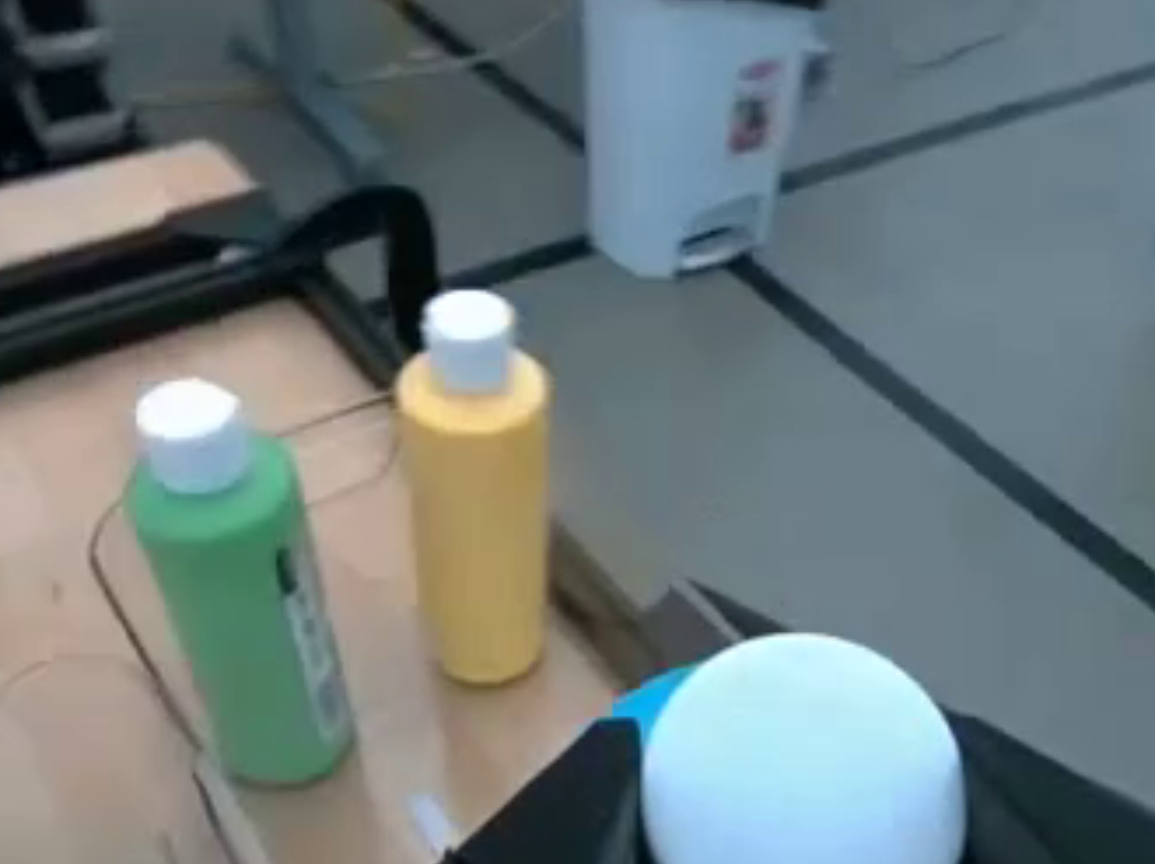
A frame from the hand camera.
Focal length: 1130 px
In a horizontally flipped copy of this image, which side of the green bottle @ column 215, row 498 would the yellow bottle @ column 470, row 386 be on, left or right?
left
Starting your eye at the green bottle @ column 215, row 498 in the image and moving it to the yellow bottle @ column 470, row 386, does your gaze move left or right?
right
